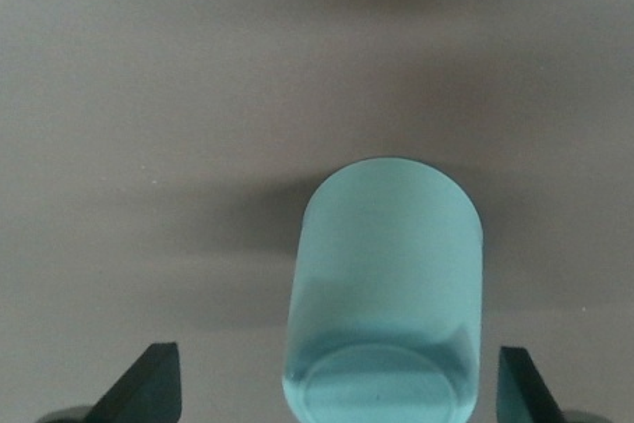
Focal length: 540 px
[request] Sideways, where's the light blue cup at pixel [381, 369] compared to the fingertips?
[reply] From here, 1.1 cm right.
